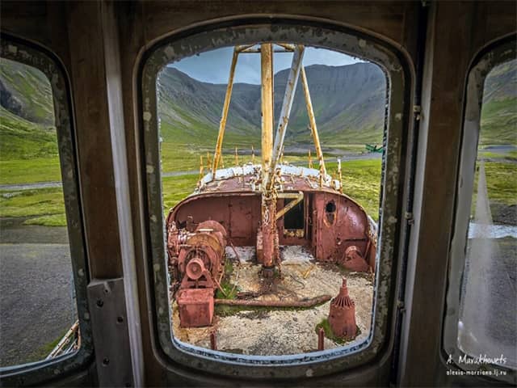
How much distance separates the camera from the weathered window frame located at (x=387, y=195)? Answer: Maybe 66.4 centimetres.
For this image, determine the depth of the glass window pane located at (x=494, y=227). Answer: 73.0 centimetres.
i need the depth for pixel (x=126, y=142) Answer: 63.8 centimetres or so.
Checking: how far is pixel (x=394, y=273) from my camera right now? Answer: About 69.0 centimetres.
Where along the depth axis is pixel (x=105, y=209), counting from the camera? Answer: The depth is 62.7 centimetres.
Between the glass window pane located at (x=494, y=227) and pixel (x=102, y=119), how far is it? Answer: It comes to 84.6 centimetres.
